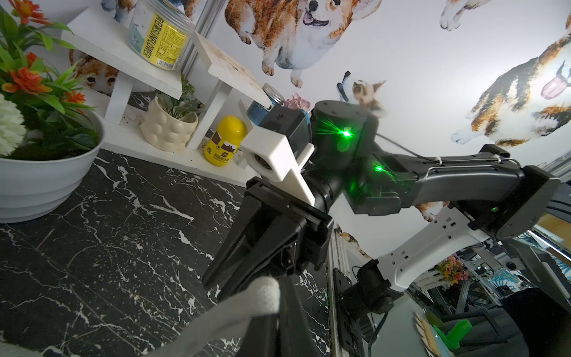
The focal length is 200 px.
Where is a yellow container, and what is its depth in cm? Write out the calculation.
Position in the image: (223, 145)
Opposite edges: (211, 163), (239, 119)
Apparent size = √((239 − 211)² + (163 − 119)²) = 52 px
Physical size ≈ 13.0 cm
Distance = focal length × physical size / apparent size = 200 × 13.0 / 52 = 50.0 cm
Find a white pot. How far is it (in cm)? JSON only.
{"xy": [167, 133], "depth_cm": 41.8}
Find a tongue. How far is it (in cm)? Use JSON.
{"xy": [308, 19], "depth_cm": 58.4}
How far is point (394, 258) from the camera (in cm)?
46.2
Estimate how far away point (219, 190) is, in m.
0.51
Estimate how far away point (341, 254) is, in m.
0.69
